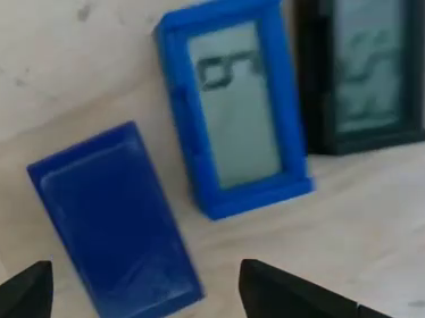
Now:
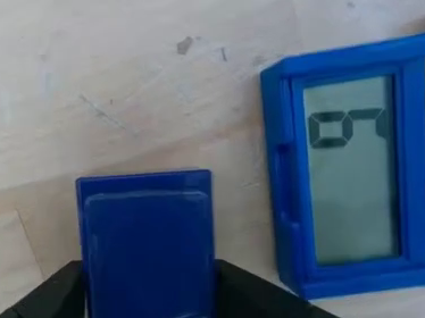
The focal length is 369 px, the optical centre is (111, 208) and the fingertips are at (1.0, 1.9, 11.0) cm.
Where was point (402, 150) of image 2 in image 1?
[274, 83]
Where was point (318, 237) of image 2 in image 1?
[220, 165]
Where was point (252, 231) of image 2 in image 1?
[170, 169]
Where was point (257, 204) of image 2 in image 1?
[167, 144]
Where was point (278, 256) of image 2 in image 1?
[193, 186]
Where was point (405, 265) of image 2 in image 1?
[289, 179]
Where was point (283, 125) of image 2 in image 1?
[175, 72]
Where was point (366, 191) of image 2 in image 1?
[250, 122]
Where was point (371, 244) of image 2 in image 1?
[261, 166]
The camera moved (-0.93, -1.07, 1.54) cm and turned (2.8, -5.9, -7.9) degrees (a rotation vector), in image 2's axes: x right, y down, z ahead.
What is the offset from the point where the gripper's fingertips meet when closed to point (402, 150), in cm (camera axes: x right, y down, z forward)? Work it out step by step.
Match in image 1: (274, 83)
Lens distortion: small
Corrected for the turn = (274, 83) rotated by (-2.8, 5.9, 7.9) degrees = (334, 124)
Disparity in x = 334 - 402 = -68 px
Pixels from centre = 334 - 111 = 223 px
Depth = (focal length * move right - pixels from centre * move ahead) / disparity = (369 * (-0.93) - 223 * 1.54) / (-68) = (-343.17 - 343.42) / (-68) = -686.59 / (-68) = 10.1 cm
Right of the camera = (x - centre x) * depth / focal length = (402 - 111) * 10.1 / 369 = 8.0 cm
Down from the camera = (y - centre y) * depth / focal length = (150 - 208) * 10.1 / 369 = -1.6 cm
From the fingertips = (right, down, depth) - fingertips = (8.0, -1.6, 10.1) - (1.0, 1.9, 11.0) = (7.0, -3.5, -0.9) cm
Between the fingers? no
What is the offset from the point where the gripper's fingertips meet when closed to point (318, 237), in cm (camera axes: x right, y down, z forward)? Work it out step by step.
Match in image 1: (220, 165)
Lens distortion: small
Corrected for the turn = (220, 165) rotated by (-2.8, 5.9, 7.9) degrees = (266, 200)
Disparity in x = 266 - 318 = -52 px
Pixels from centre = 266 - 111 = 155 px
Depth = (focal length * move right - pixels from centre * move ahead) / disparity = (369 * (-0.93) - 155 * 1.54) / (-52) = (-343.17 - 238.7) / (-52) = -581.87 / (-52) = 11.2 cm
Right of the camera = (x - centre x) * depth / focal length = (318 - 111) * 11.2 / 369 = 6.3 cm
Down from the camera = (y - centre y) * depth / focal length = (237 - 208) * 11.2 / 369 = 0.9 cm
From the fingertips = (right, down, depth) - fingertips = (6.3, 0.9, 11.2) - (1.0, 1.9, 11.0) = (5.3, -1.0, 0.2) cm
Between the fingers? no
